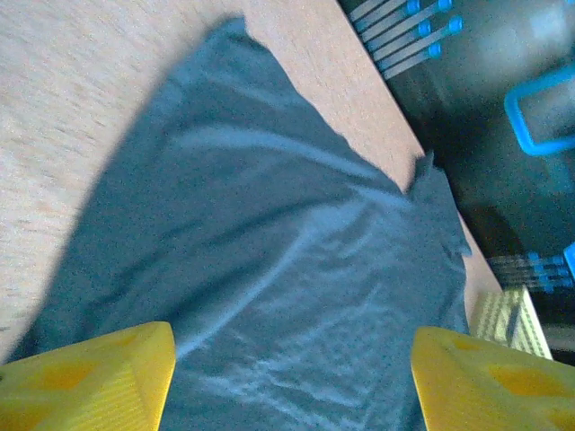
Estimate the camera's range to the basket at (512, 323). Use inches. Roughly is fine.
24 inches

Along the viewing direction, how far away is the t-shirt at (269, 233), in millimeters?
356 millimeters

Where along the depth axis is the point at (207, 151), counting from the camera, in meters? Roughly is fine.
0.32 meters

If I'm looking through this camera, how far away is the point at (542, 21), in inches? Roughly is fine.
18 inches

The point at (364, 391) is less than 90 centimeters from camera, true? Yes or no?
Yes

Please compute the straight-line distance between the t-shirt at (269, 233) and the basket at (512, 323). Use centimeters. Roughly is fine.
51 centimeters

